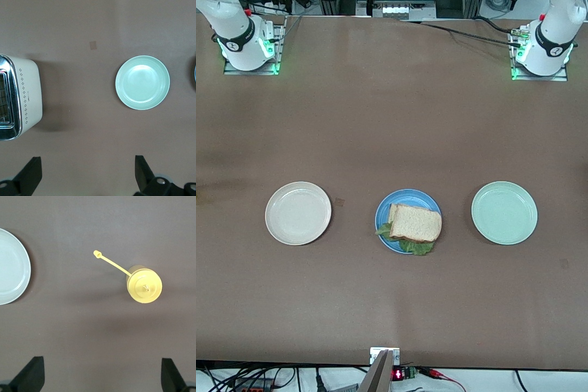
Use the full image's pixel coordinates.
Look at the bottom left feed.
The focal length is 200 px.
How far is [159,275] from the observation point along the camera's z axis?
50.6 cm

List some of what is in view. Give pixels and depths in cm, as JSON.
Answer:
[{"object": "table", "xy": [101, 366], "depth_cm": 57.5}]

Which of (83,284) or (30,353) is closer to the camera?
(83,284)

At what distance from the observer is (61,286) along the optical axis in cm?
54.2

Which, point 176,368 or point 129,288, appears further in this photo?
point 129,288

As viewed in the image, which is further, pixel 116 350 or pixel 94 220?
pixel 116 350

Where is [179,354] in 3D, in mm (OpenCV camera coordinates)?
(228, 168, 541)

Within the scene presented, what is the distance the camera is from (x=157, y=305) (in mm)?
522

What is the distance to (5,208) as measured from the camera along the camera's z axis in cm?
52.1

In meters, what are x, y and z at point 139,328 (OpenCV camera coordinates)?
(0.115, 0.094, 0.540)

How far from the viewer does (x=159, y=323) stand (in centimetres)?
53.1

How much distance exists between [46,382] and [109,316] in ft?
0.915

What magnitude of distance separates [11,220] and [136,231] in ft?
1.046

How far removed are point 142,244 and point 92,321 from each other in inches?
9.55

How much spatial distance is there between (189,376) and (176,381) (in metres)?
0.522

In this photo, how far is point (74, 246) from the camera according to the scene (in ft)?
1.699

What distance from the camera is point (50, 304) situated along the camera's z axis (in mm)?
556

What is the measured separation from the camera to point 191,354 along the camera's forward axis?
0.538 m
